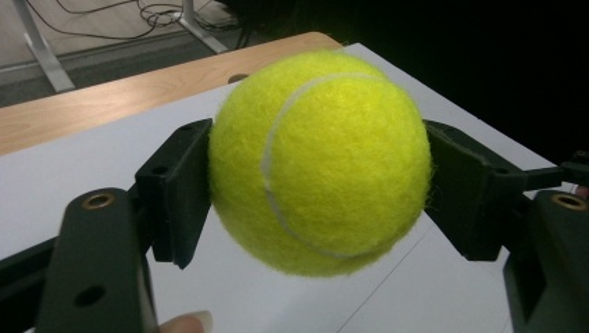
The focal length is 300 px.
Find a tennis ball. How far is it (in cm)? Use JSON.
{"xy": [320, 169], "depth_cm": 7.8}
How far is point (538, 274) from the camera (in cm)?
6.9
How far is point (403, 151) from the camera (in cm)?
8.4
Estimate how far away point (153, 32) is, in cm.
178.7
